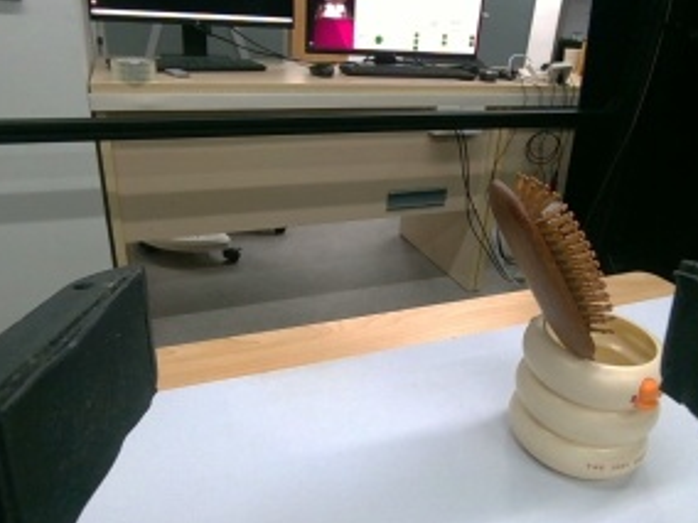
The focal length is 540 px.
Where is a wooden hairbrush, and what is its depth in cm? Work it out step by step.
Position in the image: (537, 222)
Endpoints: (518, 183), (592, 330)
Apparent size = sqrt((592 - 518)**2 + (330 - 183)**2) = 165 px
Real size ~ 10.6 cm
Distance = focal length * real size / apparent size = 540 * 10.6 / 165 = 34.7 cm
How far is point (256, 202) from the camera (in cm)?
154.9
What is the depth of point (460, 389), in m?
0.480
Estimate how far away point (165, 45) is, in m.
1.993
